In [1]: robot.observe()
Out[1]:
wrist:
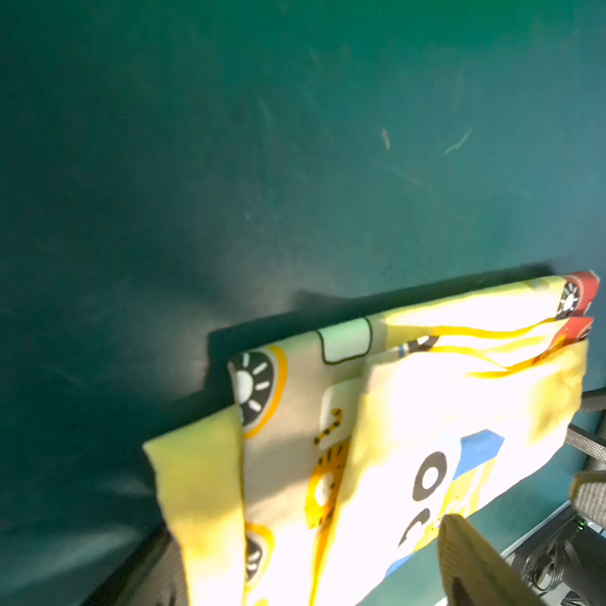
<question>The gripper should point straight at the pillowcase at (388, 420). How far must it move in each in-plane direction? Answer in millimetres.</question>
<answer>Approximately 22 mm right and 11 mm up.</answer>
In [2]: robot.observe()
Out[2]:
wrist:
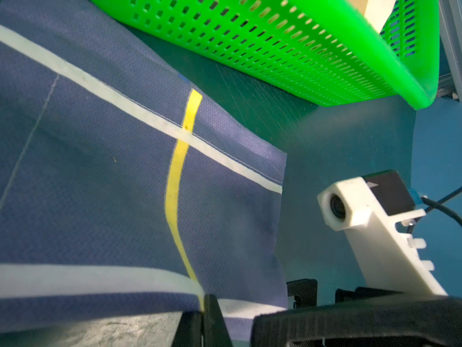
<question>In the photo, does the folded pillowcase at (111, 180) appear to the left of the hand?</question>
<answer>Yep.</answer>
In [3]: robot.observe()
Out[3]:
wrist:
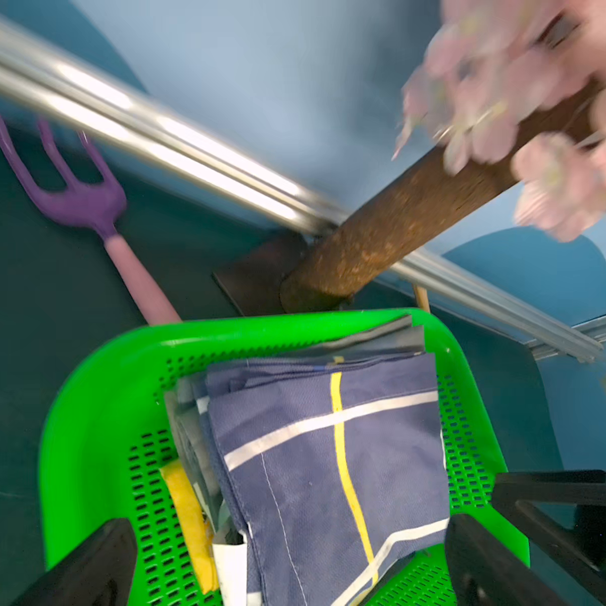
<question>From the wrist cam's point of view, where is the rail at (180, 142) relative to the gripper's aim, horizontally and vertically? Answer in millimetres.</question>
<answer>91 mm left and 78 mm up should do it.</answer>
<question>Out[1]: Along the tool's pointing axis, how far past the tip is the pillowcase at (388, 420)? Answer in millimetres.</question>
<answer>Roughly 19 mm ahead of the tips.</answer>
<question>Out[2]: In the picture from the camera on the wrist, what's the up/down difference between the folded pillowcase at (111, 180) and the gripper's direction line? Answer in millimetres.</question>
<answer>35 mm up.</answer>
